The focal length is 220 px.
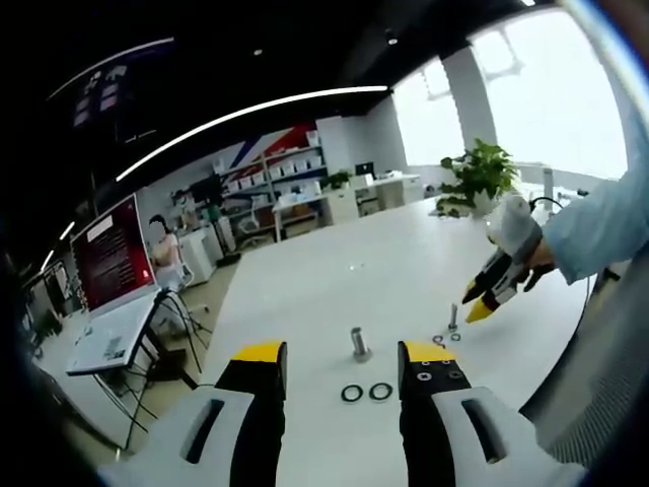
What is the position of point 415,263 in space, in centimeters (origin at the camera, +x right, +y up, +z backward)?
(23.0, -4.6, -61.5)

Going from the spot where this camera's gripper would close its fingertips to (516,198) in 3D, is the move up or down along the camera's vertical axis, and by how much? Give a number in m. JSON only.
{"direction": "up", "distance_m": 0.113}

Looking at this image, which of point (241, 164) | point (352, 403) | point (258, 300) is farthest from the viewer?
point (241, 164)

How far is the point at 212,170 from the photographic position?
15.444 feet

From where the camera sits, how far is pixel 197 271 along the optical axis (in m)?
2.870

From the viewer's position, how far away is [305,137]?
5065 mm

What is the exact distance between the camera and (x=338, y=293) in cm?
56.7

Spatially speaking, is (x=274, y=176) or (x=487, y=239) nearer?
(x=487, y=239)

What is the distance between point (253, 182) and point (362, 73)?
3.592 meters

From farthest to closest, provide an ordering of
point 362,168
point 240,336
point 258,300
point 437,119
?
point 362,168 → point 437,119 → point 258,300 → point 240,336

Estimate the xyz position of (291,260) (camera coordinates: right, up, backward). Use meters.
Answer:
(-0.196, -0.052, -0.885)

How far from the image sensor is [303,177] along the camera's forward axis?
5130 mm

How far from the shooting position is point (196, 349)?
1.588m

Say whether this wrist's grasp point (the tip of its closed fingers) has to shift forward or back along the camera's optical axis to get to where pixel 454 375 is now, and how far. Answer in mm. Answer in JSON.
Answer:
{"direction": "back", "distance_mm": 56}

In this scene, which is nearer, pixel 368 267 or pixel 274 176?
pixel 368 267

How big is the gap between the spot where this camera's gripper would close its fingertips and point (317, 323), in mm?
364

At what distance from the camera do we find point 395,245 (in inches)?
30.74

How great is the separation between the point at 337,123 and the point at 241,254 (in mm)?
3992

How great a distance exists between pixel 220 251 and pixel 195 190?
4.182 ft

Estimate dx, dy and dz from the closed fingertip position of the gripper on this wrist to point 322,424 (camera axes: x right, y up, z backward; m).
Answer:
(-0.020, -0.203, -0.106)

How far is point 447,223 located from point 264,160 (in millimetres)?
5087

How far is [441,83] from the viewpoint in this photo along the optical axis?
7.219 ft

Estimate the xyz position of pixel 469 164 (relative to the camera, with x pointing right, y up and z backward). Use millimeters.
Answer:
(614, 389, -820)

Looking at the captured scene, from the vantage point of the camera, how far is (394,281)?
0.555 metres

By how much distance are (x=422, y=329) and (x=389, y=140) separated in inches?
190.59

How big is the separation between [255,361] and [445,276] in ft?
1.736
